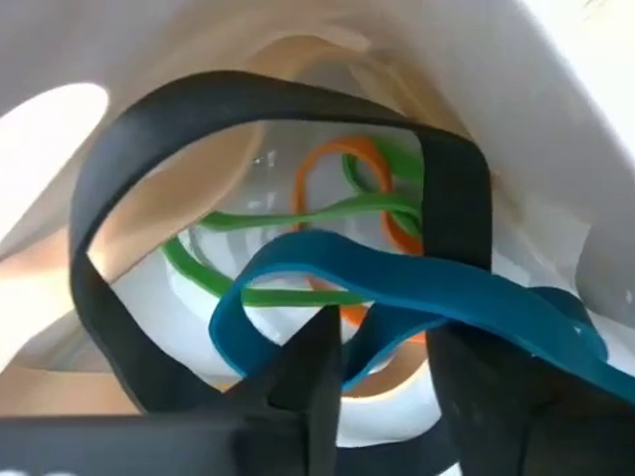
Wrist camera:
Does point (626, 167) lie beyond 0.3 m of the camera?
No.
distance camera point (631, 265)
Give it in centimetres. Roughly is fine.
12 cm.
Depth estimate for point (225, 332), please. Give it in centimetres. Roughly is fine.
12 cm.
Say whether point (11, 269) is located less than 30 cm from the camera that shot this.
Yes.
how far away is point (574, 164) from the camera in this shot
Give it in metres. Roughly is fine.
0.11 m.
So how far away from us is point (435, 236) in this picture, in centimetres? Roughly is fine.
10 cm.
